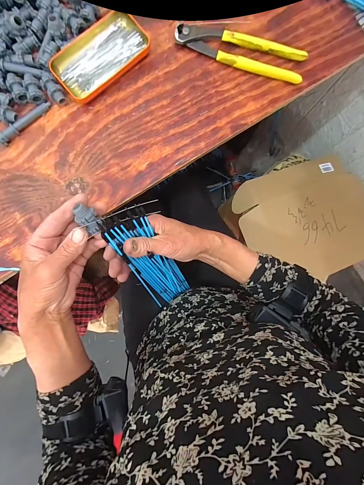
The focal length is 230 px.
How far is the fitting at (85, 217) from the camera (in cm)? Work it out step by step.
Edges: (74, 206), (100, 232)
Actual size across the view ≈ 4.2 cm
Size in the image = √((100 - 74)² + (232 - 206)²) = 37 px
Distance from the camera = focal length × actual size / size in the image = 230 × 4.2 / 37 = 26.1 cm
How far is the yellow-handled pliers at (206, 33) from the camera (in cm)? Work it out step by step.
Edges: (174, 40), (301, 76)
Actual size across the view ≈ 20.2 cm
Size in the image = √((301 - 174)² + (76 - 40)²) = 132 px
Distance from the camera = focal length × actual size / size in the image = 230 × 20.2 / 132 = 35.2 cm
